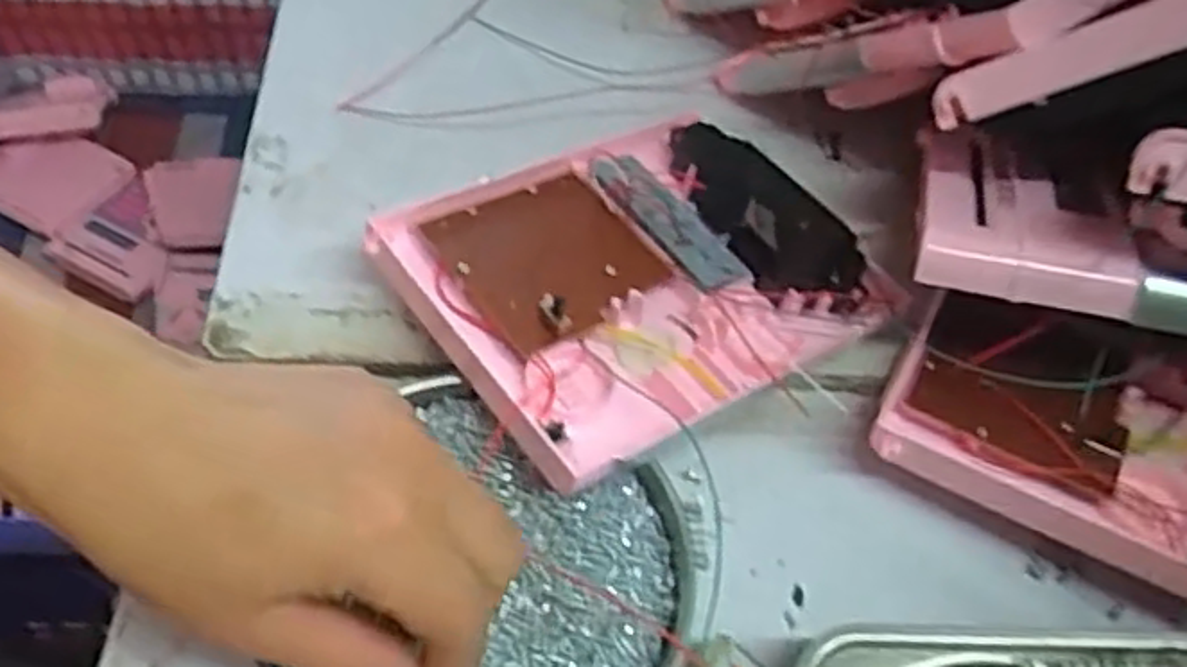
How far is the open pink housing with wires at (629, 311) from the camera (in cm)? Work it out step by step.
Edge pixels: (457, 368), (801, 185)
Physical size ~ 14.6 cm
Apparent size = sqrt((801 - 457)**2 + (368 - 185)**2) = 390 px
Focal length ~ 1030 px
Distance from the camera = focal length * physical size / apparent size = 1030 * 14.6 / 390 = 38.6 cm
